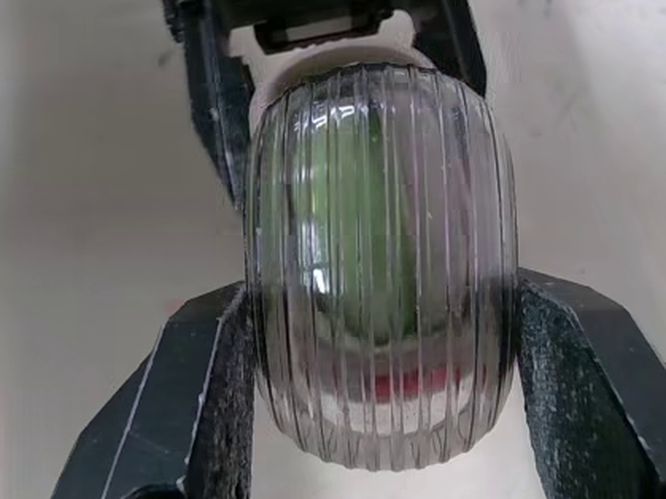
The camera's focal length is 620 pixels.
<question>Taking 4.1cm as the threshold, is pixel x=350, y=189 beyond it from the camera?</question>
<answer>yes</answer>
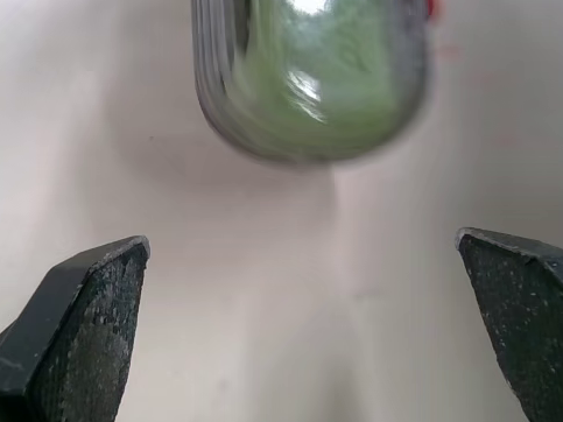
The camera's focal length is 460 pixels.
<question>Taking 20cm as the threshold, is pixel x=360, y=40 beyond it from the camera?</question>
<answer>no</answer>
